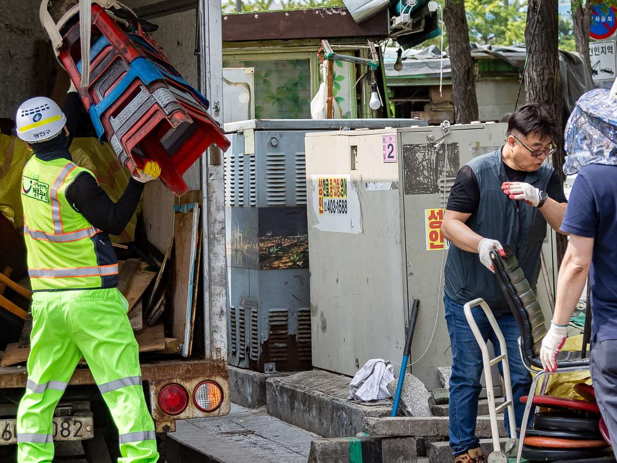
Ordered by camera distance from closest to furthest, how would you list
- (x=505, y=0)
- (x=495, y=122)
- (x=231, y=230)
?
(x=495, y=122), (x=231, y=230), (x=505, y=0)

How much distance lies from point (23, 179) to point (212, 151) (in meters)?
0.91

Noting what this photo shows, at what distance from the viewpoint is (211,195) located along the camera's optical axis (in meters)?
6.45

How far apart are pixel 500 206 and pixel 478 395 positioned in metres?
0.95

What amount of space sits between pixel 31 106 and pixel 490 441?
109 inches

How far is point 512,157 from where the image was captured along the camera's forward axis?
6.08 metres

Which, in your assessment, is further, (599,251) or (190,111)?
(190,111)

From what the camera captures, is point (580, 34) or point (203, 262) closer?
point (203, 262)

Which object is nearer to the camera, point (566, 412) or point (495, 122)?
point (566, 412)

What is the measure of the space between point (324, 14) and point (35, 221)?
28.0 ft

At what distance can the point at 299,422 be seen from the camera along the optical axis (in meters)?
8.31

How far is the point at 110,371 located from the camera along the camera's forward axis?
5.90 m

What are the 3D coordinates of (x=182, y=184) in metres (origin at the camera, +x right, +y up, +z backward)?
(-0.62, 0.23, -6.46)

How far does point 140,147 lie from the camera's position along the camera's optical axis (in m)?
6.28

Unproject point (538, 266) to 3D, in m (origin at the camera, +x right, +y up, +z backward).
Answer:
(1.13, -0.17, -6.41)

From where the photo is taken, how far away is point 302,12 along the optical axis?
14171 millimetres

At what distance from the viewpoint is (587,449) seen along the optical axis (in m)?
5.70

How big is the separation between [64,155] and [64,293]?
66 cm

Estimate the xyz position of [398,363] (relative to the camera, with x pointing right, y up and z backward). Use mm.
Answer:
(548, -800, -7927)

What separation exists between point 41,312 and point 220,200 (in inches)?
42.2

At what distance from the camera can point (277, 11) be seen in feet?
47.1

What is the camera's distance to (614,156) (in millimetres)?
4395

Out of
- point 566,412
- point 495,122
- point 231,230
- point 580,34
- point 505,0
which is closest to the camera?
point 566,412
